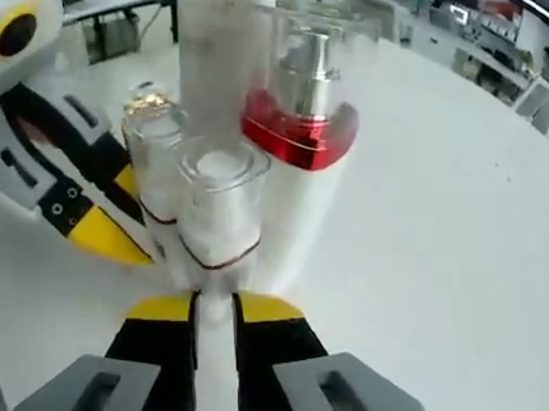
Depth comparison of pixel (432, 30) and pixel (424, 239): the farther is pixel (432, 30).
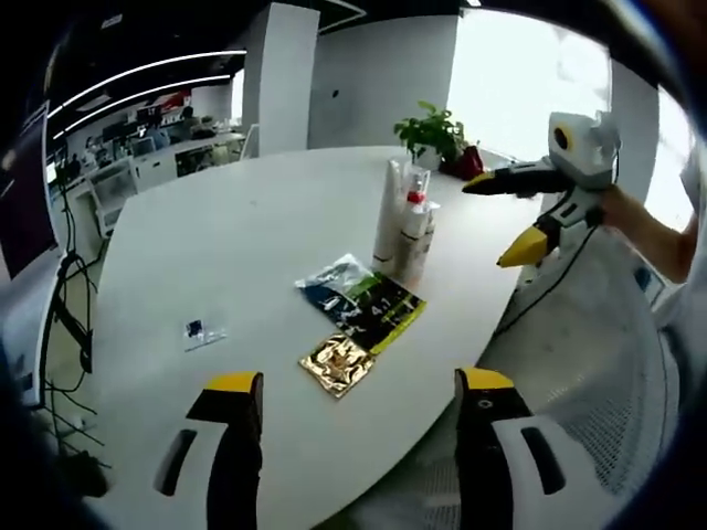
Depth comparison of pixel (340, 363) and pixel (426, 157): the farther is pixel (426, 157).
